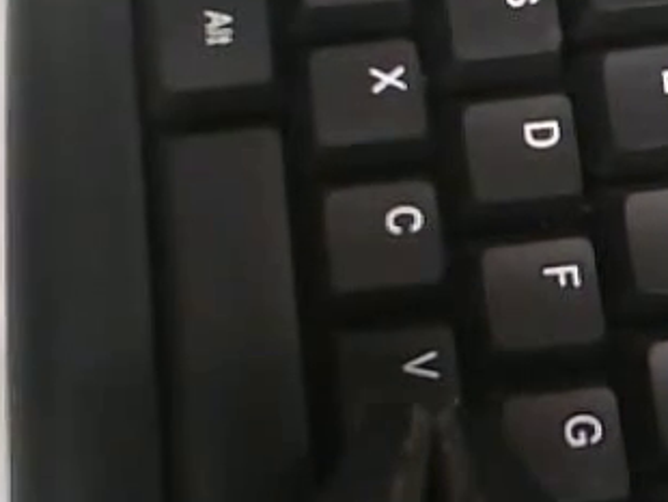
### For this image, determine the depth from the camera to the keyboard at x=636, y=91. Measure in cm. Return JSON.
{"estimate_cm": 13.6}

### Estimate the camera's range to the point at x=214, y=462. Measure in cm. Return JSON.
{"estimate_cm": 13.2}

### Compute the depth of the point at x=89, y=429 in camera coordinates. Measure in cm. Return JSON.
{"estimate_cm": 13.6}

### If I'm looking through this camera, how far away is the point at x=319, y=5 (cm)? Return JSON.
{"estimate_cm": 14.1}

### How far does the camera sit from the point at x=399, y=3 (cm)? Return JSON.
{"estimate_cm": 14.0}

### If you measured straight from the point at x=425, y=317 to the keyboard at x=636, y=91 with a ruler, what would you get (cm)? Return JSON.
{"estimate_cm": 4.0}

